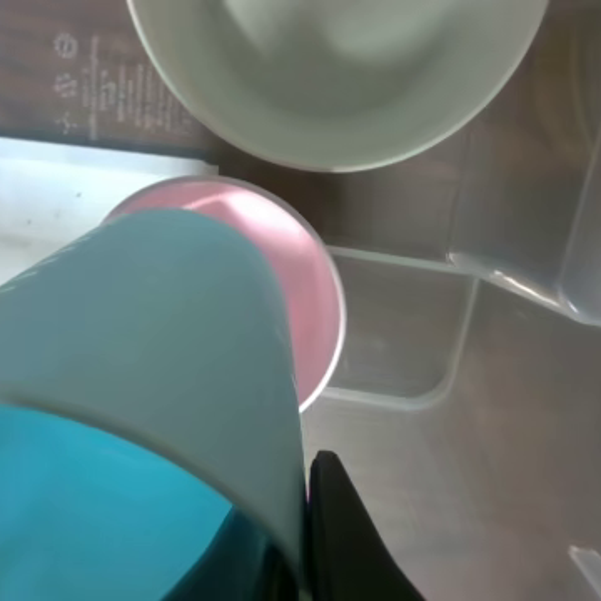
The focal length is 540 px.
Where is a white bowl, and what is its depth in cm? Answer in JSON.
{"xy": [334, 84], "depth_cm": 20.9}
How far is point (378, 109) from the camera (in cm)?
20.2
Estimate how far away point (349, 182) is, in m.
0.232
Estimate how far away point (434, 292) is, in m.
0.244
